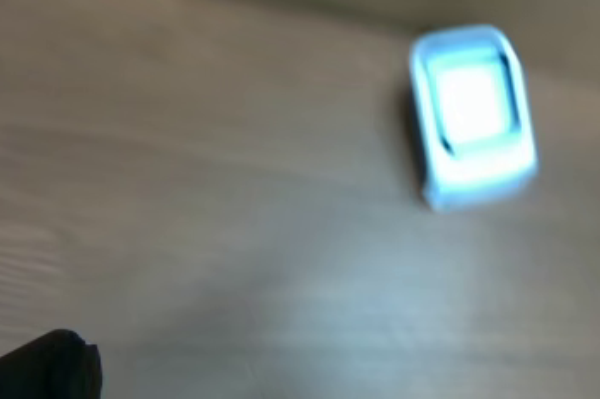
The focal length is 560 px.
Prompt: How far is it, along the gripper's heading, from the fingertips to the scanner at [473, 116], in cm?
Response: 35.1 cm

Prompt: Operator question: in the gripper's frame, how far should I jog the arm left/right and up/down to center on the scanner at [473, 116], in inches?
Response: right: 3.7 in, then down: 3.5 in

